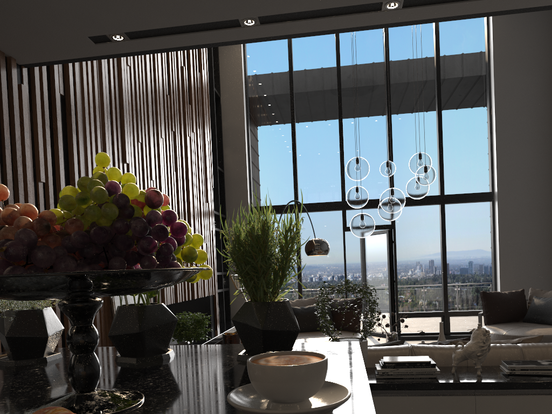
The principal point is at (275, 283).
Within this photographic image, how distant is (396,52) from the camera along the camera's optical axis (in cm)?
838

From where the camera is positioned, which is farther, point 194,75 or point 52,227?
point 194,75

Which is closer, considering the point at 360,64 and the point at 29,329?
the point at 29,329

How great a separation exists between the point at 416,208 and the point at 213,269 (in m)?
3.92

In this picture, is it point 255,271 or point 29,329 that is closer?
point 255,271

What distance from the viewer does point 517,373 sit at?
255 centimetres

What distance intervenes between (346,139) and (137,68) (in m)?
4.82

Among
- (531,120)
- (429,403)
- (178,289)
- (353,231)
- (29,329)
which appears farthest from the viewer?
(531,120)

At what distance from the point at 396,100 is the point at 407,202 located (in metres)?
1.84

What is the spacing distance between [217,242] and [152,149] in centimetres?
344

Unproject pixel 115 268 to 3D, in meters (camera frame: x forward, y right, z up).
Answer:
(0.61, -0.21, 0.02)

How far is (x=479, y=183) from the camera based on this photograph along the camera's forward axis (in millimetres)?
8266

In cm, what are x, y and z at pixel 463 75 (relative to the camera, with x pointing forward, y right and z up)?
(824, 328, 363)

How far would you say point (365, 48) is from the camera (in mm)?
8448

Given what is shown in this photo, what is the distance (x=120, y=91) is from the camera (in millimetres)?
4174

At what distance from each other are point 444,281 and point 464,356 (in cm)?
599

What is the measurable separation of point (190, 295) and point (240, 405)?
5.36 meters

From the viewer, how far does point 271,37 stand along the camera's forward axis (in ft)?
8.75

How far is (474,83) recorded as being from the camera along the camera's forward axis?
822cm

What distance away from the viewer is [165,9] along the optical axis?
7.70 feet

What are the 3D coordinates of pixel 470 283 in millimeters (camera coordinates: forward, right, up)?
(8347, 3447, 10)

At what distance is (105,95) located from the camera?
3.87m

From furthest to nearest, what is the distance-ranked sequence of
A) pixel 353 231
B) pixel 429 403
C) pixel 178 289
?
pixel 178 289 > pixel 353 231 > pixel 429 403
